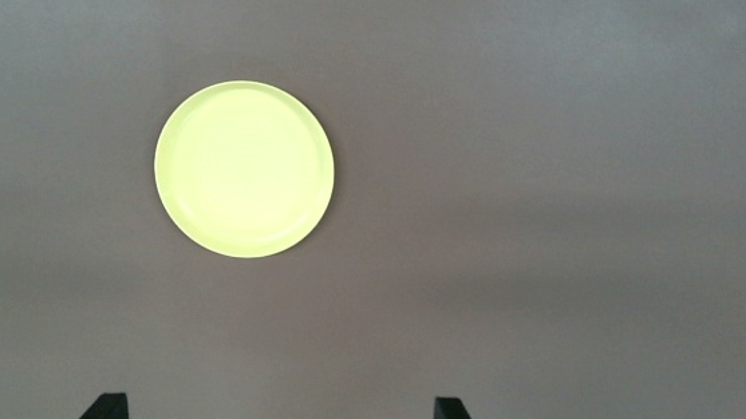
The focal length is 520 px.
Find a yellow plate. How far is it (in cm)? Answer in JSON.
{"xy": [244, 172], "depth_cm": 54.8}
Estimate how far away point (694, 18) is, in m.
0.51
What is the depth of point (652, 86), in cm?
52.8
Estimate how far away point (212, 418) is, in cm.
62.7
